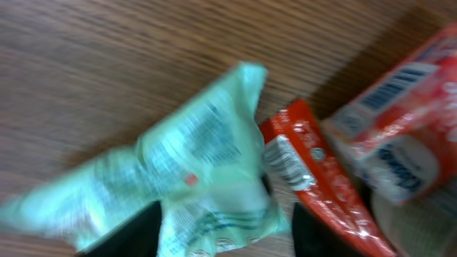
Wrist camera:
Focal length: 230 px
**How far in the gripper's pointing direction does the teal packet at pixel [189, 167] lie beyond the fingertips?
a: 0.06 m
b: 0.04 m
c: 0.02 m**
c: 0.02 m

**I need to center on the teal packet at pixel [189, 167]. Shift left or right?
a: right
b: left**
b: left

